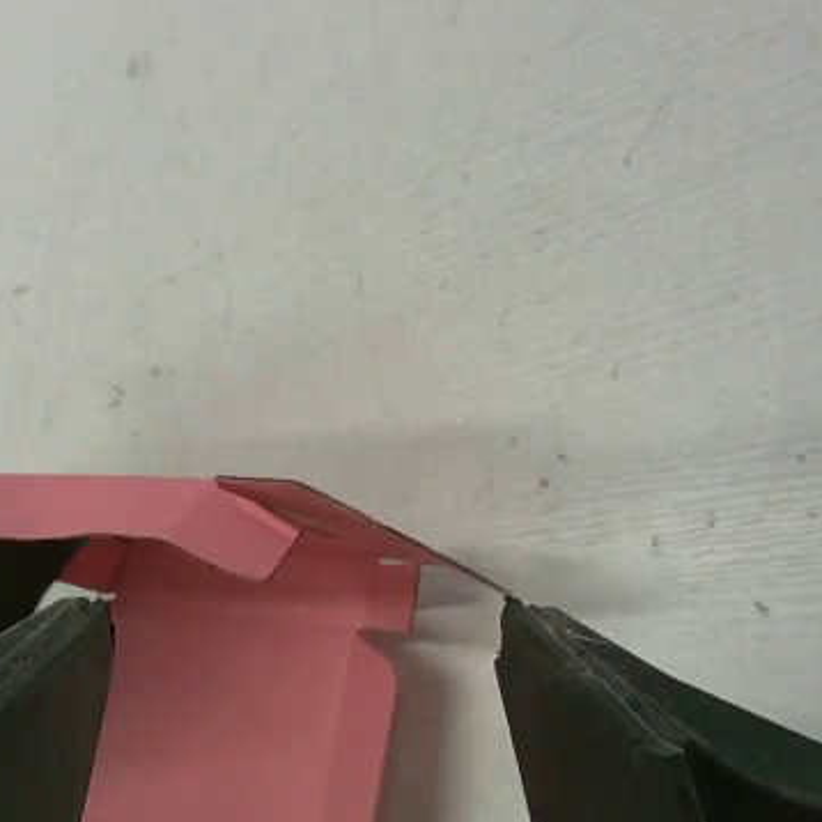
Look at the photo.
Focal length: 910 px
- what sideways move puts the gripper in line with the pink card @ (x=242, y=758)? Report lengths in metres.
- left: 0.017 metres
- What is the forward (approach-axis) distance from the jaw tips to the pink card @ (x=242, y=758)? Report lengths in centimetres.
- 3.6 centimetres
